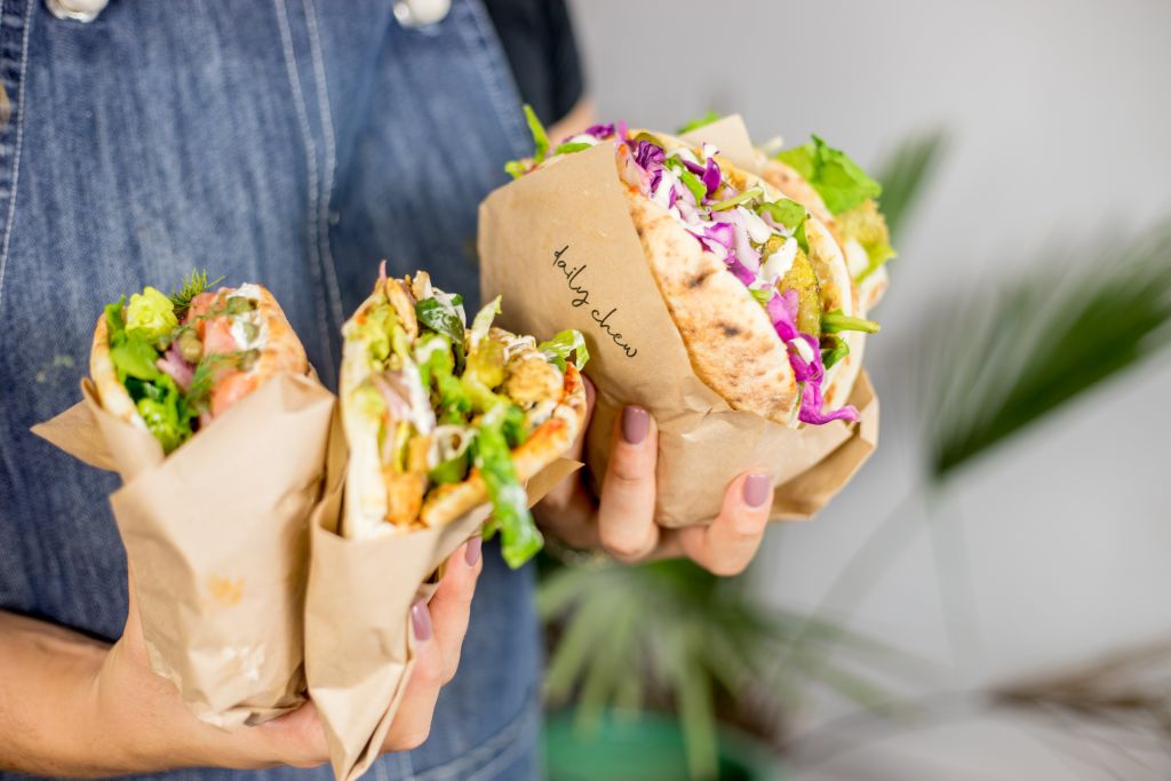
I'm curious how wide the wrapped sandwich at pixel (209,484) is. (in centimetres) About 6.7 centimetres, judging by the image.
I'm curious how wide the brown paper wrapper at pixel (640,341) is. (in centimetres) About 11.6 centimetres, judging by the image.
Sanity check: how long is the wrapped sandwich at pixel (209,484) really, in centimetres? I'd put the wrapped sandwich at pixel (209,484) at 13.1 centimetres.
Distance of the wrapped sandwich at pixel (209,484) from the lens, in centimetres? The wrapped sandwich at pixel (209,484) sits about 32.5 centimetres away.
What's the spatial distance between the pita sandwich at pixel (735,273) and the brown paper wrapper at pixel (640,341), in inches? My estimate is 1.7 inches.
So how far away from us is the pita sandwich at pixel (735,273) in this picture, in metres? Roughly 0.411 metres from the viewpoint.
